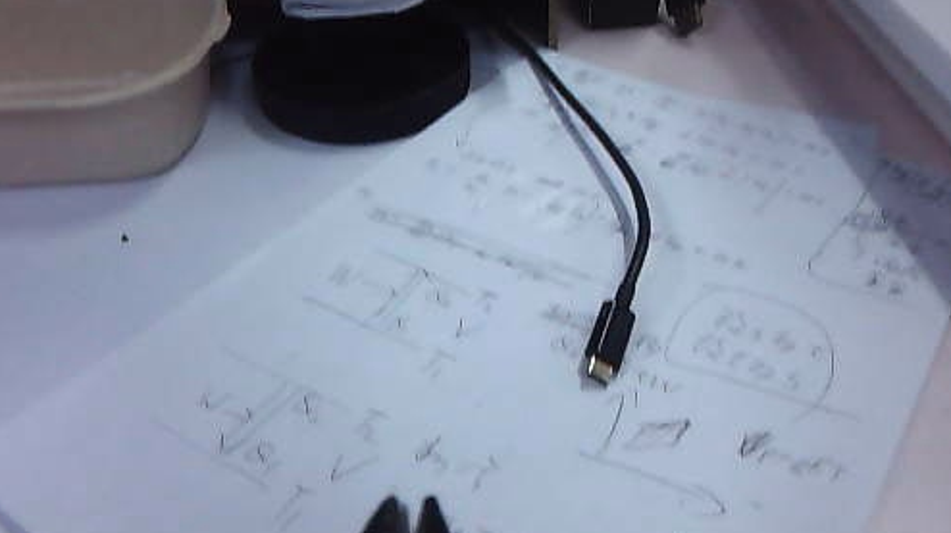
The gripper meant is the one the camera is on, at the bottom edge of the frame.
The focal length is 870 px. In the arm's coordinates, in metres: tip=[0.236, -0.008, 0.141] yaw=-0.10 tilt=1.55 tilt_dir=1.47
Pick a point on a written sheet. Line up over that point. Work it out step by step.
Written sheet: pixel (507, 370)
Spot straight below the gripper: below the image
Offset right in the image ≈ 0.005 m
Offset up in the image ≈ 0.135 m
Image right, in the arm's axes = (cos(yaw), sin(yaw)) = (cos(-0.10), sin(-0.10)) = (0.995, -0.100)
Image up, in the arm's axes = (-sin(yaw), cos(yaw)) = (0.100, 0.995)
Move = offset right · image right + offset up · image up = 0.005 · (0.995, -0.100) + 0.135 · (0.100, 0.995) = (0.018, 0.134) m
Target = tip + move = (0.236, -0.008) + (0.018, 0.134) = (0.254, 0.126) m
Length of the move = √(0.018² + 0.134²) = 0.135 m
Lined up to begin with (within 0.02 m)? 0.135 ≥ 0.02, so no
